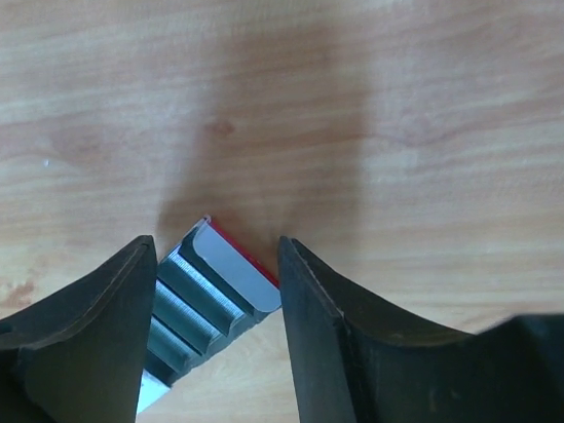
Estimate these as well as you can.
Q: open staple box visible? Return a boolean.
A: true
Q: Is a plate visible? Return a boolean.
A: false
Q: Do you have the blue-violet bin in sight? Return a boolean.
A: false
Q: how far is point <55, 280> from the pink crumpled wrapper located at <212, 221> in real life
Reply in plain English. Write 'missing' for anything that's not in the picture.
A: missing
